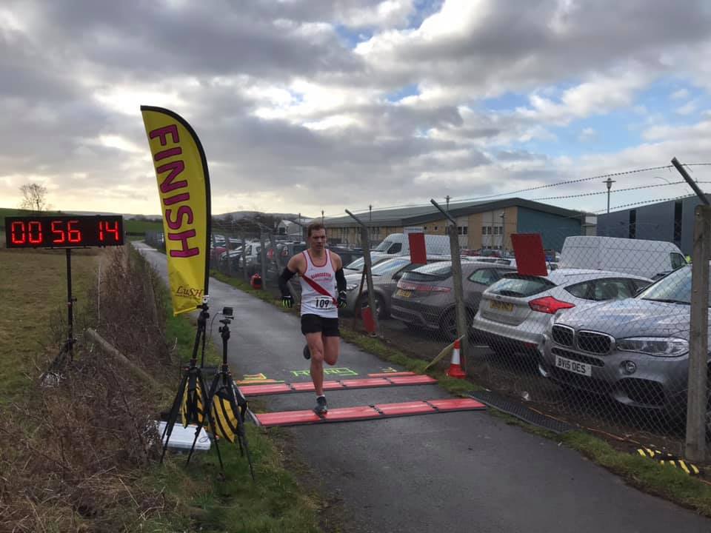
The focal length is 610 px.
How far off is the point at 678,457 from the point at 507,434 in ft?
4.60

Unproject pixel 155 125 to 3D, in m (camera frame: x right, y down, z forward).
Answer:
(-1.65, -1.17, 5.04)

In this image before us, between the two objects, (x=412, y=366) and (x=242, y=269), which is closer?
(x=412, y=366)

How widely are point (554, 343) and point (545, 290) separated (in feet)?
5.04

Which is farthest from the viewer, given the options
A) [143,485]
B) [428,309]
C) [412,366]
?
[428,309]

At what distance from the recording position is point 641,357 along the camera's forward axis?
547 centimetres

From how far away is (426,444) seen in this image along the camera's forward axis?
5320 millimetres

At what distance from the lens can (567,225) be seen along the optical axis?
122 ft

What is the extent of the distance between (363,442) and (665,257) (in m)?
13.4

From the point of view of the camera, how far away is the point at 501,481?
14.8 ft

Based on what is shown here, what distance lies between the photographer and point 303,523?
3.66 metres

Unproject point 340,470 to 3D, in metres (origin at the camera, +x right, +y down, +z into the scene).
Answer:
(-0.12, 1.58, 4.71)

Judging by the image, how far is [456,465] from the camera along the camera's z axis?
4840 millimetres

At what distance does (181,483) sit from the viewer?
12.9ft

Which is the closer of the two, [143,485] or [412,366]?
[143,485]

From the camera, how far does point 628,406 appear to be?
5.66m

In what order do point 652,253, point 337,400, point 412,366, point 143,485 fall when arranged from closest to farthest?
point 143,485
point 337,400
point 412,366
point 652,253

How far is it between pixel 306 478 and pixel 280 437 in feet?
2.99

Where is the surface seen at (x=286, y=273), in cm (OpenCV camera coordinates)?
(-69, 7, 614)

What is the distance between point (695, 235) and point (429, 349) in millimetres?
5580

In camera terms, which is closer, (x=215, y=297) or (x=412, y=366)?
(x=412, y=366)

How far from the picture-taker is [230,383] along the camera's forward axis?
4516 millimetres

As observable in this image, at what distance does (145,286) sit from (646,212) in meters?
17.7
